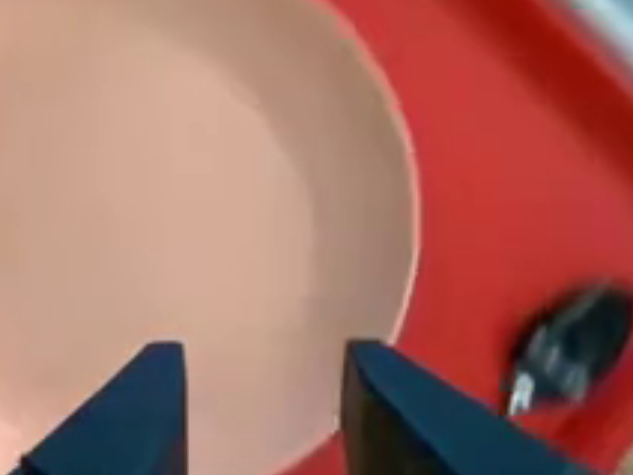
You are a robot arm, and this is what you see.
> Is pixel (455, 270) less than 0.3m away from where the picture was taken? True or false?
False.
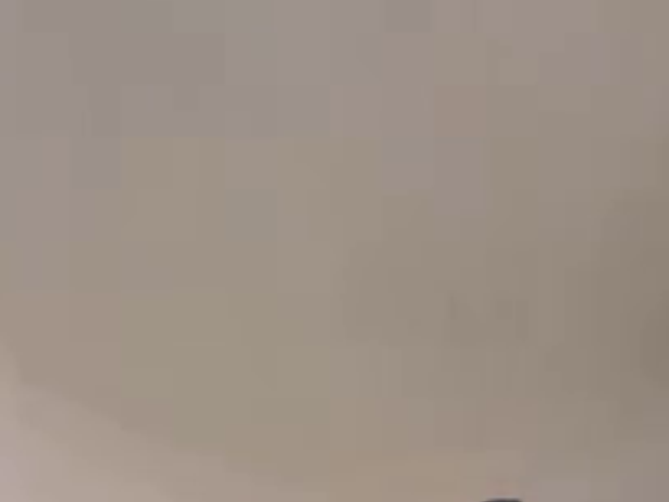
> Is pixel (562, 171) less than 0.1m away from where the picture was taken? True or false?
False.
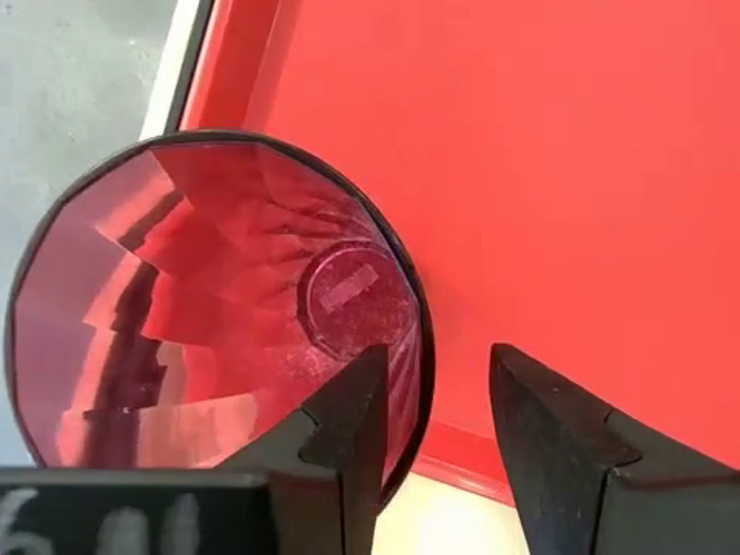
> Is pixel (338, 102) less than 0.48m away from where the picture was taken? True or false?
True.
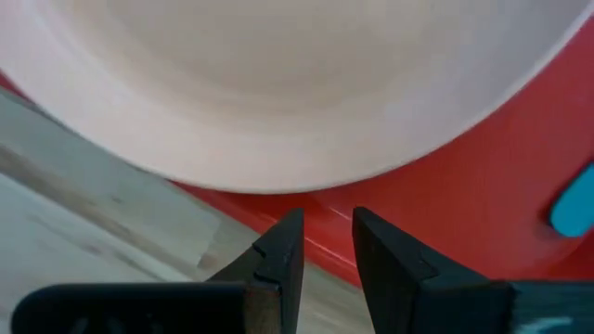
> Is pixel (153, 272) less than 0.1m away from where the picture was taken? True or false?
False.
